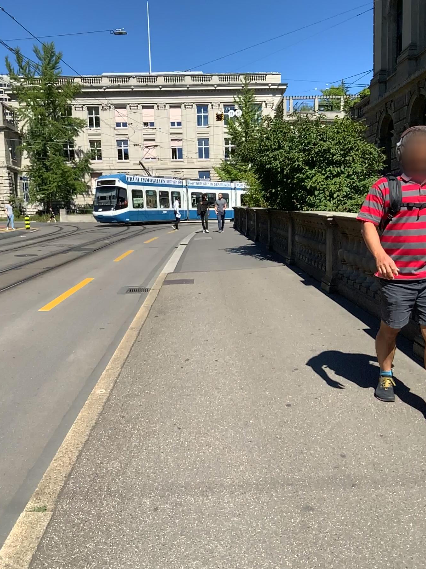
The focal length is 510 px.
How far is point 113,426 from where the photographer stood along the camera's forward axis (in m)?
3.10

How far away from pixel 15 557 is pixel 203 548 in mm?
737

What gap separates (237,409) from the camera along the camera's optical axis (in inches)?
128

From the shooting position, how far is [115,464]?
2.63 metres

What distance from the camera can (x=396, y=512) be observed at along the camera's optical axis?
2.13m

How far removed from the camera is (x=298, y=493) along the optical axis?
7.57ft

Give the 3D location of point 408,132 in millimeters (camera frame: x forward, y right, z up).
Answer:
(2867, 1102, 852)

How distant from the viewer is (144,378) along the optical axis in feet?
12.7

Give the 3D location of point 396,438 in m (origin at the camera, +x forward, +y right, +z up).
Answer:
(2.75, 1.00, -0.84)

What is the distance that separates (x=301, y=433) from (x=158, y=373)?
1433 millimetres

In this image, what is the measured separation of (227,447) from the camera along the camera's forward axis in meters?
2.76

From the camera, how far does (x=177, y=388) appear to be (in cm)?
367

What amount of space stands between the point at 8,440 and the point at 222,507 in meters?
1.62

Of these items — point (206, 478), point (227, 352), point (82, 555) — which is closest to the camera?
point (82, 555)

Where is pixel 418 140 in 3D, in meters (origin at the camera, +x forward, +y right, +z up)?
(2.84, 1.14, 0.80)

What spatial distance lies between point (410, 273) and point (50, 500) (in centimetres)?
230

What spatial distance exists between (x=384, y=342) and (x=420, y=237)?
41.4 inches

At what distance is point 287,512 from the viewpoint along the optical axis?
2174 millimetres

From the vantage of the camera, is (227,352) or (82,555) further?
(227,352)

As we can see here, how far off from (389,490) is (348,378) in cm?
148

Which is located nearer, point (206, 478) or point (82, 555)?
point (82, 555)

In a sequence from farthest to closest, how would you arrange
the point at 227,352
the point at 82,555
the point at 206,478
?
the point at 227,352 > the point at 206,478 > the point at 82,555
